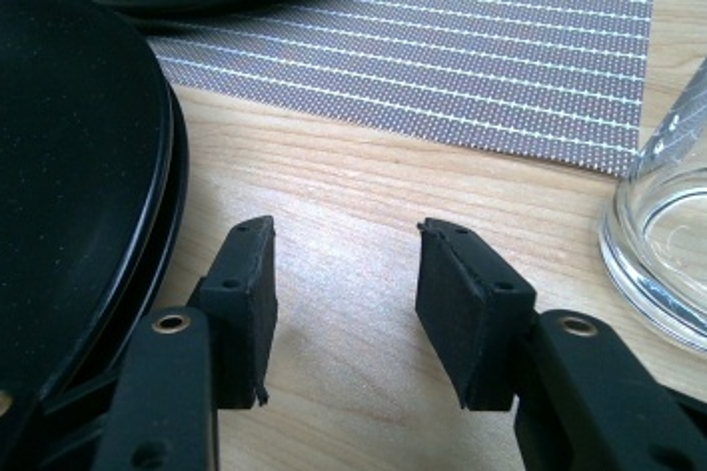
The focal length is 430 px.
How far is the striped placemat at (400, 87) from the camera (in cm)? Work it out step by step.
Actual span ≈ 16.0 cm
Opposite edges: (204, 87), (642, 87)
Span in the image = 642 - 204 = 438 px
Distance = focal length * actual span / span in the image = 430 * 16.0 / 438 = 15.7 cm
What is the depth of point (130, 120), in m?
0.12
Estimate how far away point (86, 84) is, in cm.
13.9
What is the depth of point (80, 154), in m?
0.13
